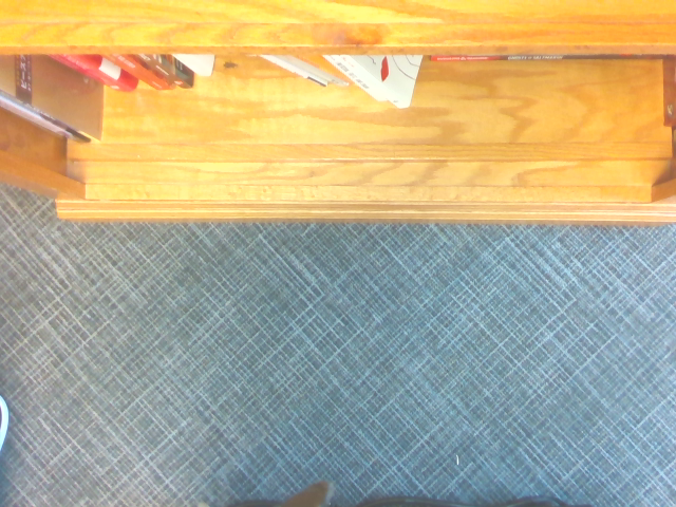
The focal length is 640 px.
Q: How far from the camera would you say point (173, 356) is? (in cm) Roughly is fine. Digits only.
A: 93
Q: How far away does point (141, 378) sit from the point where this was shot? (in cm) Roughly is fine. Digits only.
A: 93
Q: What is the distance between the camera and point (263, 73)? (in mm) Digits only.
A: 837
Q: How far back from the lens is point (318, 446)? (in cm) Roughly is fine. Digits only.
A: 91
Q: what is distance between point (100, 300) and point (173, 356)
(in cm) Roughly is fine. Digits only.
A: 13
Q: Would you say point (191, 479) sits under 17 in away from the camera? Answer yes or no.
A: No.
